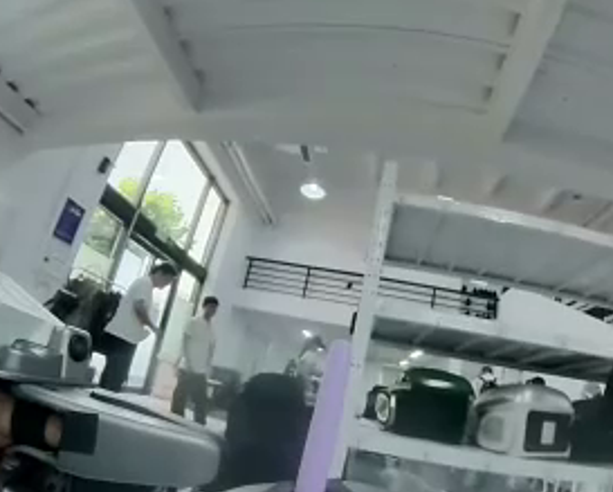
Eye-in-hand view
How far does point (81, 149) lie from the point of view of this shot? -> Approx. 11.0 feet.
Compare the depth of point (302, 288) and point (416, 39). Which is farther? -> Point (302, 288).
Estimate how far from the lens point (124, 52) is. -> Approx. 6.7 feet.
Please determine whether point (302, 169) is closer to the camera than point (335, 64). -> No.
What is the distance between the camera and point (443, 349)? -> Approx. 4.9 feet.
